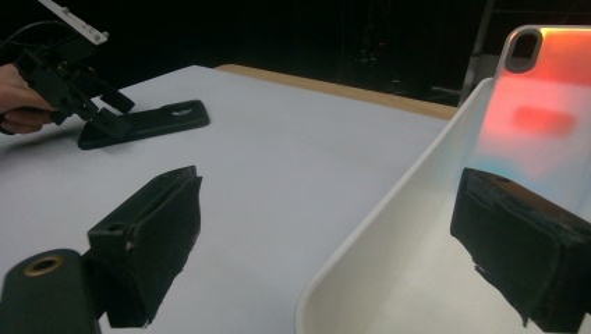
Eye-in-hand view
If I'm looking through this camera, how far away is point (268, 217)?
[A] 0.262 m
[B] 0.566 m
[A] 0.262 m
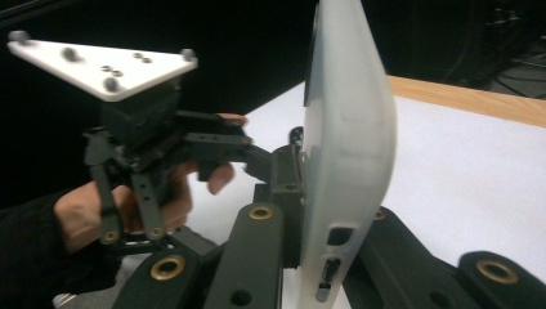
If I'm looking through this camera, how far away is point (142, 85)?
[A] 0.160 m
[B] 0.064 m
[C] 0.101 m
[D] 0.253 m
[A] 0.160 m
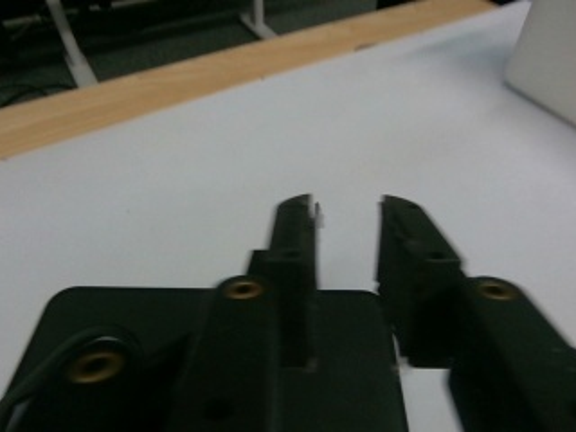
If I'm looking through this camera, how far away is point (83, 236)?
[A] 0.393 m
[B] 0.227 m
[B] 0.227 m
